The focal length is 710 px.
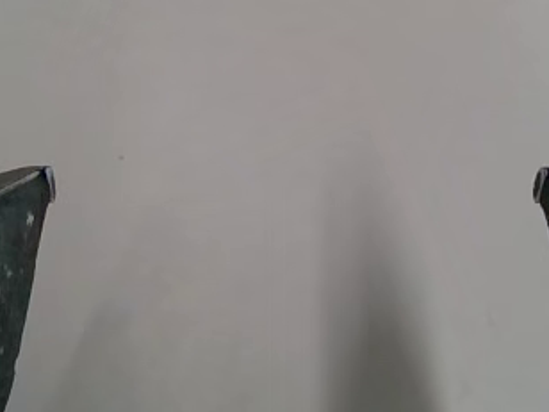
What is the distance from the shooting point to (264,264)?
0.13 metres

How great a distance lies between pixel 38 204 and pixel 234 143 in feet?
0.18

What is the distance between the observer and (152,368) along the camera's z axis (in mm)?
113

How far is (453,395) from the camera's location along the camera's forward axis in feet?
0.41

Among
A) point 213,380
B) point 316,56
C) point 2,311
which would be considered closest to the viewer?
point 2,311

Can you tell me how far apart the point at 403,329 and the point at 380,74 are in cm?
6.8

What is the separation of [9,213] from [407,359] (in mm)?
73

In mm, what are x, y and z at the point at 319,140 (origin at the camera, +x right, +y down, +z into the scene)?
(9, -14, 149)

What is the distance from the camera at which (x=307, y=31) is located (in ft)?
0.56

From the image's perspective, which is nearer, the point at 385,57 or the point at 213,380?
the point at 213,380

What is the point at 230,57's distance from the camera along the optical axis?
15.7 cm

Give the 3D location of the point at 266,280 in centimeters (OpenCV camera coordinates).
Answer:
(-0.2, 1.3, 12.8)

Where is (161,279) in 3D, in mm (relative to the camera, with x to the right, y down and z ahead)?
(-19, 12, 121)

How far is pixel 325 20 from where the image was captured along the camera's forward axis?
175 millimetres

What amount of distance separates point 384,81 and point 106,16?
0.218 ft

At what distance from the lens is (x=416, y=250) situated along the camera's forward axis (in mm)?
140

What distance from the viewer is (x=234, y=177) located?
137 mm

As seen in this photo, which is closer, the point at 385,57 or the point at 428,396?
the point at 428,396

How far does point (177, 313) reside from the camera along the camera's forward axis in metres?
0.12

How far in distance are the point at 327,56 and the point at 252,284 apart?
0.07 metres

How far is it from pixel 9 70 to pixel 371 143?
77 millimetres

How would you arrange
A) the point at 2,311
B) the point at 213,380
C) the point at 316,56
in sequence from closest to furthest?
the point at 2,311 < the point at 213,380 < the point at 316,56

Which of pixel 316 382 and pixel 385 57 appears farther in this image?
pixel 385 57
